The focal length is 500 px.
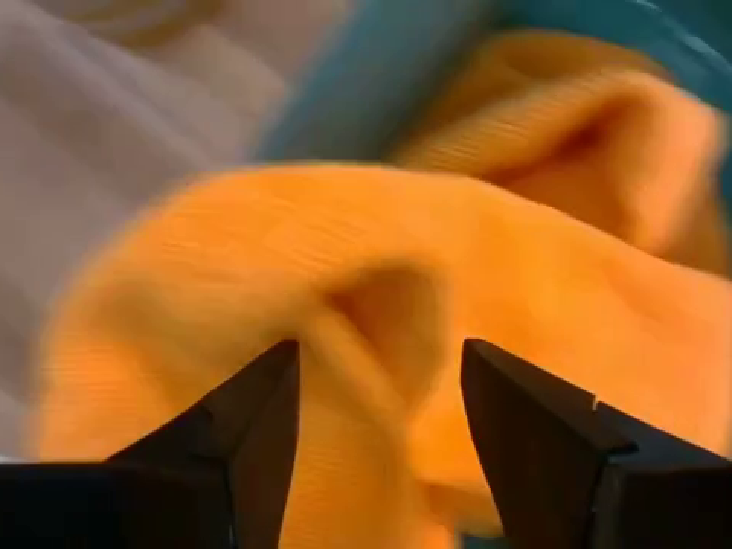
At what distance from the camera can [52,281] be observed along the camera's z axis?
0.833ft

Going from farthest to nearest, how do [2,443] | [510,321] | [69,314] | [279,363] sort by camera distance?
[2,443] > [510,321] > [69,314] > [279,363]

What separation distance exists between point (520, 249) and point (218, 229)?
81 millimetres

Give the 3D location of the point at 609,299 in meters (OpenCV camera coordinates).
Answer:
(0.072, 0.007, 0.151)

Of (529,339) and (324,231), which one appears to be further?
(529,339)

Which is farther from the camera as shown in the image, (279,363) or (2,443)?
(2,443)

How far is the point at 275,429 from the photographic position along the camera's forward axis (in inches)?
3.09

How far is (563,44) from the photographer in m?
0.202

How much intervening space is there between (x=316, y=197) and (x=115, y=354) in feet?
0.203

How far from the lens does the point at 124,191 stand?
0.798ft

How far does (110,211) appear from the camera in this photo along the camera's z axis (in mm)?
245

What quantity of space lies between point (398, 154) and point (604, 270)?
0.327 feet

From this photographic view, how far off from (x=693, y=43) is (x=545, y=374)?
0.188 metres

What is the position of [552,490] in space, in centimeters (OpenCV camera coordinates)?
(2.6, 3.1, 7.1)

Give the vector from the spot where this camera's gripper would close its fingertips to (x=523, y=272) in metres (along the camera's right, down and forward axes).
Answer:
(0.038, -0.019, 0.030)

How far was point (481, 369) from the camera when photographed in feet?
0.312

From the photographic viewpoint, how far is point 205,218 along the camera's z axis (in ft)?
0.346

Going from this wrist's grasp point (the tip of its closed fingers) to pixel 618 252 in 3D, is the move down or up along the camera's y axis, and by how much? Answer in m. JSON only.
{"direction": "up", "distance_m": 0.025}

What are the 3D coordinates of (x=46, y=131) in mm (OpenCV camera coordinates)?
(-162, -72, 242)

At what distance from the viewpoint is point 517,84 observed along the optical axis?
20.4cm

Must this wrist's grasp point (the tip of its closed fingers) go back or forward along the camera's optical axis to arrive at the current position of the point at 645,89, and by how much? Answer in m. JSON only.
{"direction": "forward", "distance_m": 0.055}

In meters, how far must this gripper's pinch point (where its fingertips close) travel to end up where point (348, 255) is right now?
0.025

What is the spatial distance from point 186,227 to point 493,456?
0.076m

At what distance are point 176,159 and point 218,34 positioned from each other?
6.2 centimetres

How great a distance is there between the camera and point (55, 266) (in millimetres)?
252

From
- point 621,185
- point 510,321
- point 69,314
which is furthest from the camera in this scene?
point 621,185

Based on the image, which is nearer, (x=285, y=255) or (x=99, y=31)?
(x=285, y=255)
